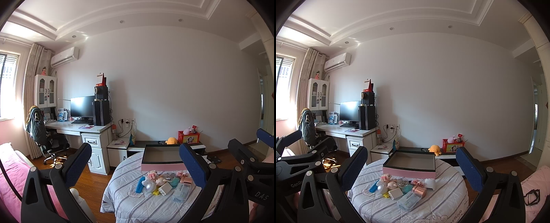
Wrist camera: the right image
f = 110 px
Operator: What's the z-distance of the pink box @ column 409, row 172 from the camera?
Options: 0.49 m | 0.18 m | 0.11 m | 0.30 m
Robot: 0.49 m
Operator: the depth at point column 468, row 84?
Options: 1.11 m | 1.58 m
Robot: 1.58 m
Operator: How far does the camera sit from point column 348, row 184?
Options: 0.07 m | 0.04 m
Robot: 0.07 m
